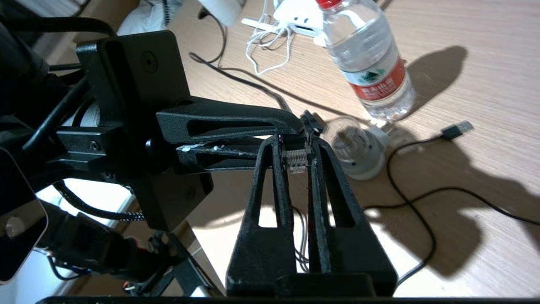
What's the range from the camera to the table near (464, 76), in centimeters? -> Approximately 33 cm.
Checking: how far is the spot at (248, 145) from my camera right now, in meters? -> I'd say 0.15 m.
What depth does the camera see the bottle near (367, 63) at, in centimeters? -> It's about 28 cm away.
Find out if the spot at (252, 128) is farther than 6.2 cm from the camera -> Yes.
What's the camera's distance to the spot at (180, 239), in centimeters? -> About 68 cm.
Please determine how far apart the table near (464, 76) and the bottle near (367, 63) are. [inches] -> It comes to 6 in.
